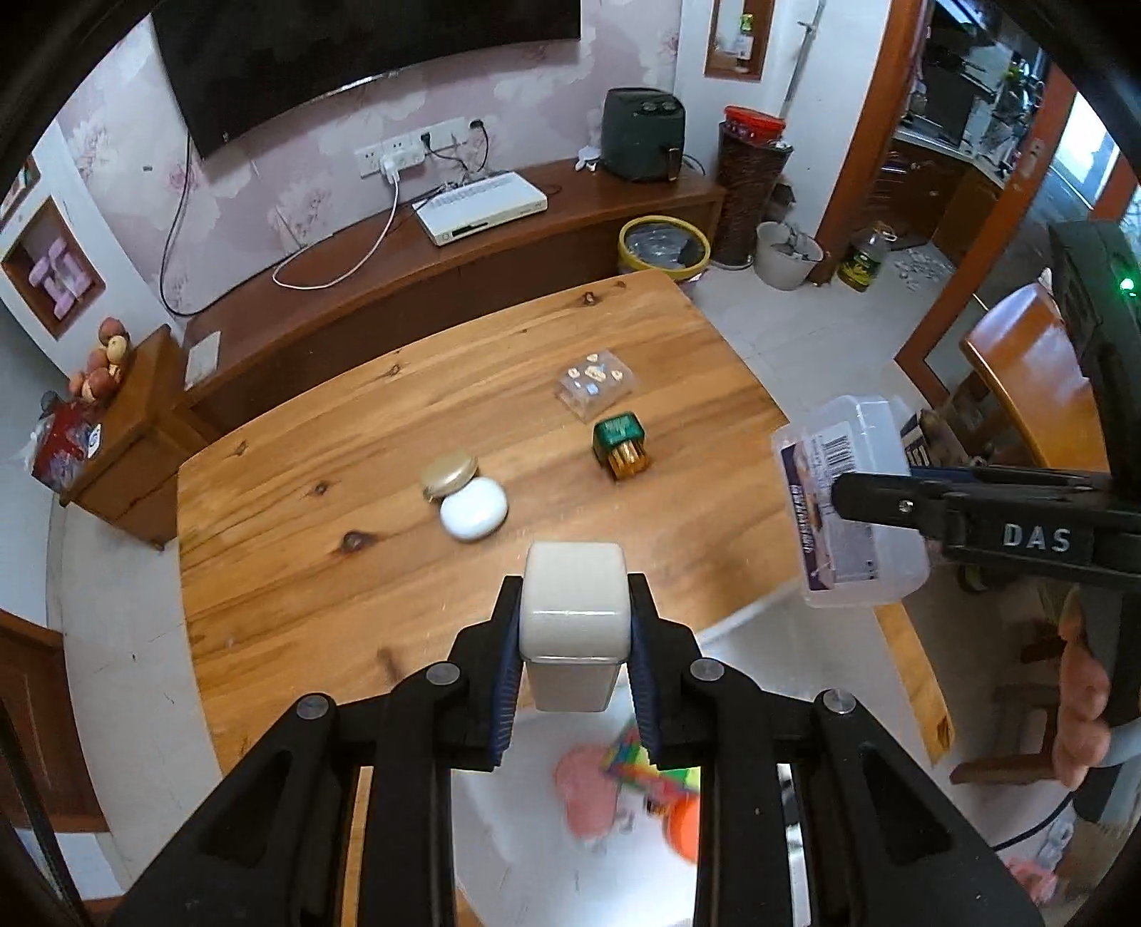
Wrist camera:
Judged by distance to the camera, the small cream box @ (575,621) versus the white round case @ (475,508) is closer.
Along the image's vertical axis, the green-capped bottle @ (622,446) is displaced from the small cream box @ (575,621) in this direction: up.
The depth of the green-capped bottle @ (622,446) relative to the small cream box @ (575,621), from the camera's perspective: farther.
